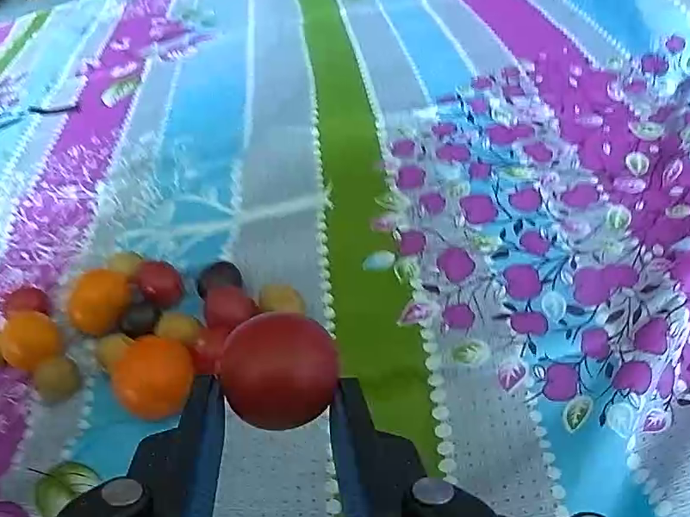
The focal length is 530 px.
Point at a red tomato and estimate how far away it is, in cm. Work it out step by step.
Pixel: (279, 363)
Endpoints: (220, 371), (338, 371)
Span in the image = 338 - 220 = 118 px
Actual span ≈ 2.6 cm
Distance = focal length * actual span / span in the image = 530 * 2.6 / 118 = 11.7 cm
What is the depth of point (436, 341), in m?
0.25
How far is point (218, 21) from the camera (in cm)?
59.4
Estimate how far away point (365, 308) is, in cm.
27.2
